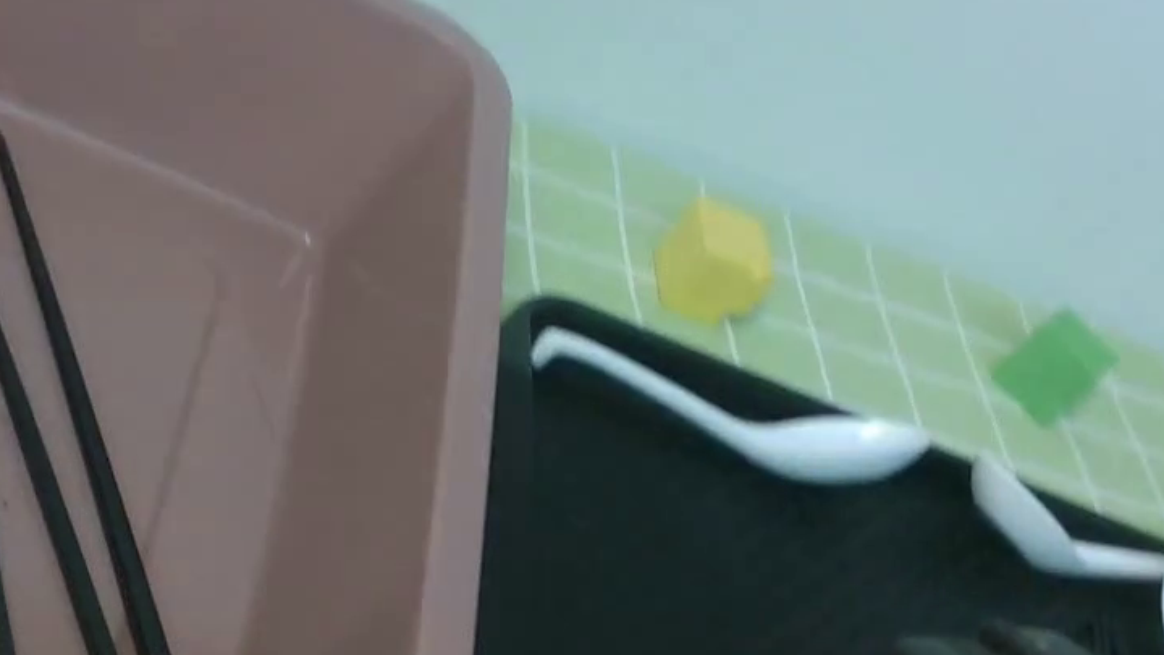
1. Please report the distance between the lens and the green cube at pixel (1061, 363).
684 millimeters.
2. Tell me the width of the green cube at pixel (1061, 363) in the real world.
46 millimeters.
